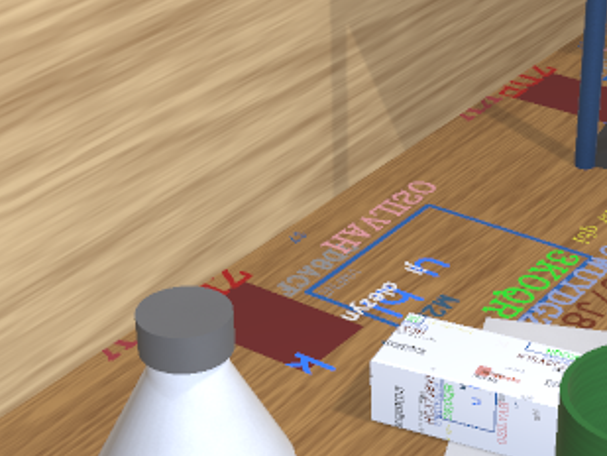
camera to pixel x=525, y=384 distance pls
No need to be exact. 72 cm
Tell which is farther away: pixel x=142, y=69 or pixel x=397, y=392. pixel x=142, y=69
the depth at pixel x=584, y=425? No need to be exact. 57 cm
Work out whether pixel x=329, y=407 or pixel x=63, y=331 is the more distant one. pixel x=63, y=331
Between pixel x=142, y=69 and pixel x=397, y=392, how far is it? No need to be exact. 38 cm
